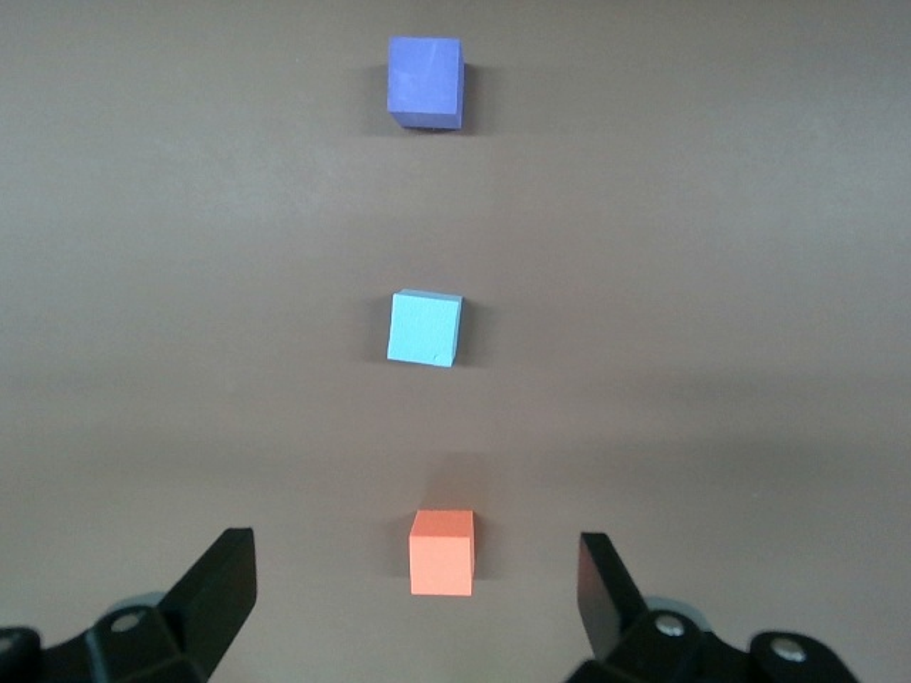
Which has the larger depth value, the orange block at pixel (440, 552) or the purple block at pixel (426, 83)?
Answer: orange block
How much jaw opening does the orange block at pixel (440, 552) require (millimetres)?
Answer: 64
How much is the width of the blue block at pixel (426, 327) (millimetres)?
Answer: 61
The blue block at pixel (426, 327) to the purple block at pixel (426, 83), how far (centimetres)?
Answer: 20.6
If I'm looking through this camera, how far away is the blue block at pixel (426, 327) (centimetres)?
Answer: 48.3
